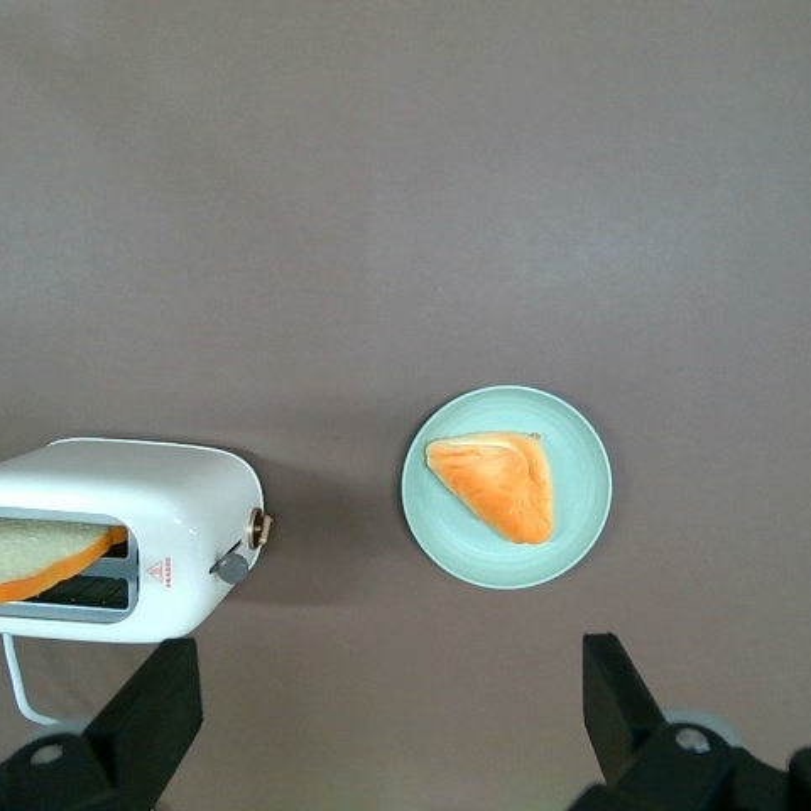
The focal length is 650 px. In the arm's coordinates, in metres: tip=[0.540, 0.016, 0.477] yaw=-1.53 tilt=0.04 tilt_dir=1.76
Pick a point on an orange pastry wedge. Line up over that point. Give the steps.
Orange pastry wedge: pixel (497, 484)
Where the gripper would land: (449, 396)
Gap right in the picture ≈ 0.043 m
Gap up in the picture ≈ -0.077 m
Picture right, in the arm's axes = (cos(yaw), sin(yaw)) = (cos(-1.53), sin(-1.53)) = (0.041, -0.999)
Picture up, in the arm's axes = (-sin(yaw), cos(yaw)) = (0.999, 0.041)
Move = gap right · picture right + gap up · picture up = 0.043 · (0.041, -0.999) + (-0.077) · (0.999, 0.041) = (-0.075, -0.046) m
Target = tip + move = (0.540, 0.016) + (-0.075, -0.046) = (0.465, -0.030) m
Length of the move = √((-0.075)² + (-0.046)²) = 0.088 m
Already lined up (within 0.02 m)? 0.088 ≥ 0.02, so no
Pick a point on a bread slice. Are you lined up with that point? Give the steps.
Bread slice: pixel (17, 561)
Where the gripper would land: (449, 396)
Gap right in the picture ≈ -0.297 m
Gap up in the picture ≈ -0.086 m
Picture right, in the arm's axes = (cos(yaw), sin(yaw)) = (cos(-1.53), sin(-1.53)) = (0.041, -0.999)
Picture up, in the arm's axes = (-sin(yaw), cos(yaw)) = (0.999, 0.041)
Move = gap right · picture right + gap up · picture up = -0.297 · (0.041, -0.999) + (-0.086) · (0.999, 0.041) = (-0.098, 0.293) m
Target = tip + move = (0.540, 0.016) + (-0.098, 0.293) = (0.442, 0.309) m
Length of the move = √((-0.098)² + 0.293²) = 0.309 m
Lined up (within 0.02 m)? 0.309 ≥ 0.02, so no
